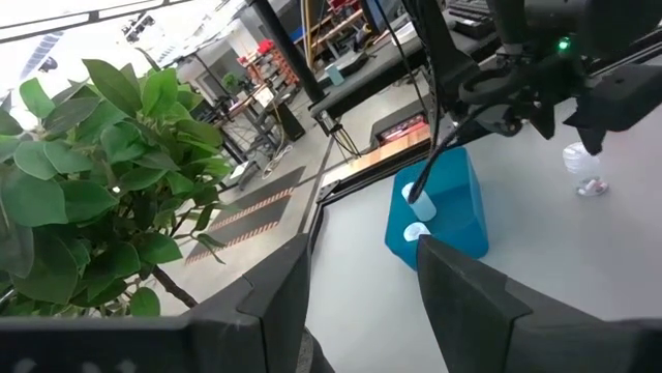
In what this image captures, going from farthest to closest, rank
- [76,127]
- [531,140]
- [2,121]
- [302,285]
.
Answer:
[531,140] > [76,127] > [2,121] > [302,285]

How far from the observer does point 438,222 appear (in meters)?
0.521

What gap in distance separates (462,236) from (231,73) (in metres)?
4.960

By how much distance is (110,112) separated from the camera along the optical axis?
0.652ft

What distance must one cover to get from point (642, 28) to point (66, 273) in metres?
0.395

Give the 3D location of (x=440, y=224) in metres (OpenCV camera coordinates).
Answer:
(0.164, 0.053, 0.516)

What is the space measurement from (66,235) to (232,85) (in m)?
5.008

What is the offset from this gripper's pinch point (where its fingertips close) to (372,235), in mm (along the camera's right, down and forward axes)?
(59, 63, 485)

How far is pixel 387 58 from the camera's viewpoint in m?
0.927

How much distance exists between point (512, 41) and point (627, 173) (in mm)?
229

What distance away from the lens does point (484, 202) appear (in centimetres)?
49.5

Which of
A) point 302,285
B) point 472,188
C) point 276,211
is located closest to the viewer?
point 302,285

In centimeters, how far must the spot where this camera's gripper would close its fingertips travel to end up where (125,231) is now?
17.8

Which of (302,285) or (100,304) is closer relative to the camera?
(302,285)

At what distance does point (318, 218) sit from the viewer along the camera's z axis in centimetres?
75.0

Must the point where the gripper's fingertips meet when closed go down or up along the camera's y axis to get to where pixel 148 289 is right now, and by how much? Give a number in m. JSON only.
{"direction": "down", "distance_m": 0.051}

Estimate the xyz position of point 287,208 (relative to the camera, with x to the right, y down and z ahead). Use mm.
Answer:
(-435, 178, 3109)

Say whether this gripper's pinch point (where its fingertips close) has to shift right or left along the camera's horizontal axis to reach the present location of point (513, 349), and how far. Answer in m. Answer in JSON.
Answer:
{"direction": "right", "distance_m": 0.021}

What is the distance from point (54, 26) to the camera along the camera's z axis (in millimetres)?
2617

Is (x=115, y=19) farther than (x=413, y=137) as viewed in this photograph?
Yes

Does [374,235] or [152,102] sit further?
[374,235]

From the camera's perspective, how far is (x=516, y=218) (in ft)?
1.440

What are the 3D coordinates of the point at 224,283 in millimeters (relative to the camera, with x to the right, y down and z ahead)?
(-894, 768, 2740)

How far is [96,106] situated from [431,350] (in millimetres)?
380

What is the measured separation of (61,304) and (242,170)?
175.95 inches

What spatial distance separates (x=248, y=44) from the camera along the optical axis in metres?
4.750

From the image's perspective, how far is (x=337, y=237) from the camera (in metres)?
0.659
